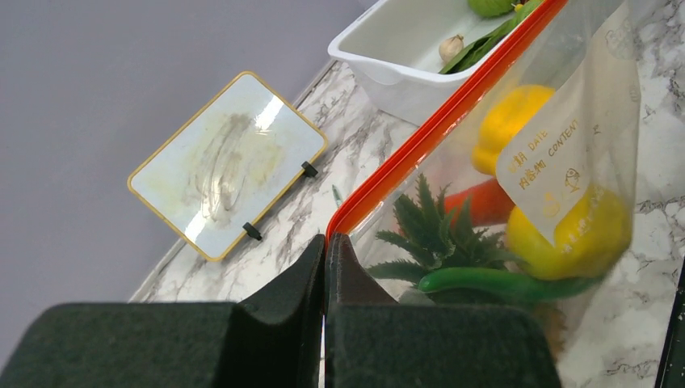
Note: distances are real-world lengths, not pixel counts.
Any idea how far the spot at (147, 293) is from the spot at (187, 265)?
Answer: 9.6 cm
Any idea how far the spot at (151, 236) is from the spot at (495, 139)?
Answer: 69.9 cm
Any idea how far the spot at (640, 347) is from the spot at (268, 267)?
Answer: 45.6 cm
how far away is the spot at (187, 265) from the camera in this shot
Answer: 65.4 cm
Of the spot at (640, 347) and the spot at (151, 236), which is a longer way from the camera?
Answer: The spot at (151, 236)
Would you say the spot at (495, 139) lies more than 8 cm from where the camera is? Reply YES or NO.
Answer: YES
